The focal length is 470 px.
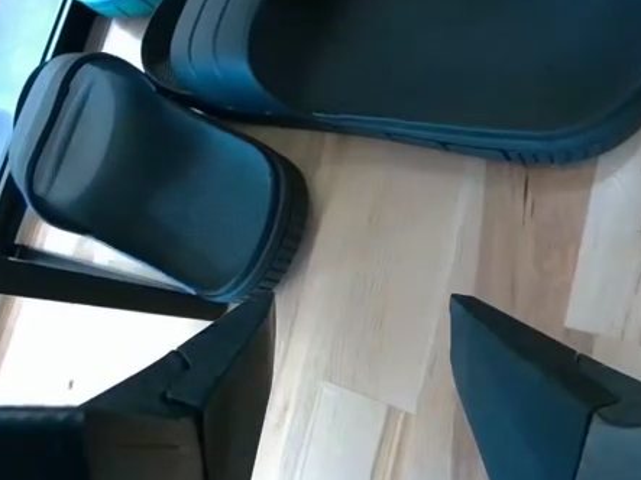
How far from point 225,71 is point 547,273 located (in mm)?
165

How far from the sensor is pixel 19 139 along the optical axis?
28.4 cm

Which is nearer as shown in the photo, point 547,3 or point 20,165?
point 547,3

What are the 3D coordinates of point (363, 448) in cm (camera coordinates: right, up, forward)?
(1.8, -8.6, 19.4)

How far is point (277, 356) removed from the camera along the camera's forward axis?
0.223 metres

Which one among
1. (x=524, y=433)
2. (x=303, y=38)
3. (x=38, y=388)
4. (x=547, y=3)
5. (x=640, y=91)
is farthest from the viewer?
(x=38, y=388)

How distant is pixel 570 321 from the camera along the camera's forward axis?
6.60 inches

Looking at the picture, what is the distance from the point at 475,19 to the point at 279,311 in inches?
6.23

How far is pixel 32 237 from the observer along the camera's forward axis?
34.0 centimetres

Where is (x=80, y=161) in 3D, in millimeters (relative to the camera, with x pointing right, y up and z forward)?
(-137, 45, 267)

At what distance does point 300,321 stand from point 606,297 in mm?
127

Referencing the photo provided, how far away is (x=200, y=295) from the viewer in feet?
0.713

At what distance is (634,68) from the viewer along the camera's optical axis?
0.162 metres

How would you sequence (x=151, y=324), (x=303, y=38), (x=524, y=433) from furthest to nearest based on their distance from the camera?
(x=151, y=324) → (x=303, y=38) → (x=524, y=433)

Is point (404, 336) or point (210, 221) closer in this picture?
point (404, 336)

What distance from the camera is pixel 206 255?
0.227 metres

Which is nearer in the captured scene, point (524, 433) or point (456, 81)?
point (524, 433)

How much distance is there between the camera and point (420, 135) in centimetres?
19.3

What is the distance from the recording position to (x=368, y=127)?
20.7cm

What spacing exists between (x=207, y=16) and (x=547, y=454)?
23.4 cm

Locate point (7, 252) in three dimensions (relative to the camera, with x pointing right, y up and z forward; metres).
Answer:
(-0.225, -0.009, 0.338)

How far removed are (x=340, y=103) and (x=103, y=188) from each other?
5.58 inches

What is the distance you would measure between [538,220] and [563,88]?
0.050 m
